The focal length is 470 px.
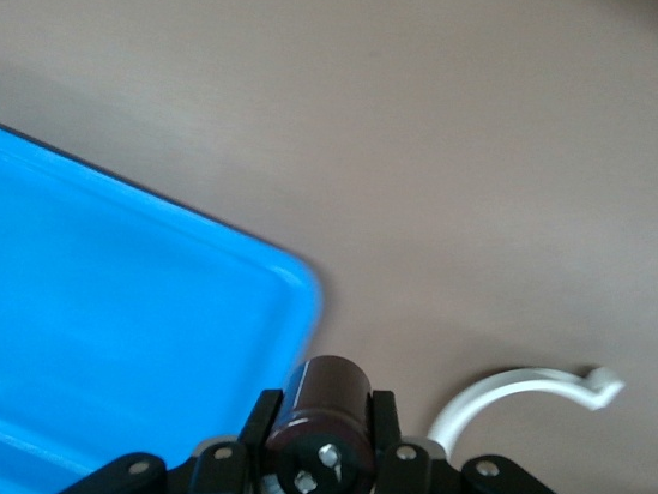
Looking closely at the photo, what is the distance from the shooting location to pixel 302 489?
126 millimetres

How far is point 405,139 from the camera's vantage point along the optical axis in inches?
13.78

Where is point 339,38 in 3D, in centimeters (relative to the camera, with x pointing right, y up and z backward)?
(0.9, 15.4, -34.7)

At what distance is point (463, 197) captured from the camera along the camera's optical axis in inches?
13.82

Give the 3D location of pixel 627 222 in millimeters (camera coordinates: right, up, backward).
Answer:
(230, 19, -344)

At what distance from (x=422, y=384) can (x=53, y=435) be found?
0.306 meters

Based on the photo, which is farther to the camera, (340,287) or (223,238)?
(340,287)

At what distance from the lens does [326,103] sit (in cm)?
35.2

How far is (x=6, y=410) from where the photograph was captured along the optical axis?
1.276 feet

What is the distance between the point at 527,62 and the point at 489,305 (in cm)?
18.5

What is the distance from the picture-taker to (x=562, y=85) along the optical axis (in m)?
0.339

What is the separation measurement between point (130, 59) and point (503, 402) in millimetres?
393

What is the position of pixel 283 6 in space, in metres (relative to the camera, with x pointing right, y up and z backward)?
(-0.033, 0.177, -0.348)

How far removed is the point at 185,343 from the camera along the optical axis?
374 mm

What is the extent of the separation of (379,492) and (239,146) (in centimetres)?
30.3

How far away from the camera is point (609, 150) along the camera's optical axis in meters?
0.340

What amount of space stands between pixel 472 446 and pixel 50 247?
1.222 feet

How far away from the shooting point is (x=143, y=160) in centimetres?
36.4

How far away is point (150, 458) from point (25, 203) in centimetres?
33.1

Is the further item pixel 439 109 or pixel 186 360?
pixel 186 360

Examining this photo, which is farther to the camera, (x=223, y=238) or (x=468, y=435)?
(x=468, y=435)
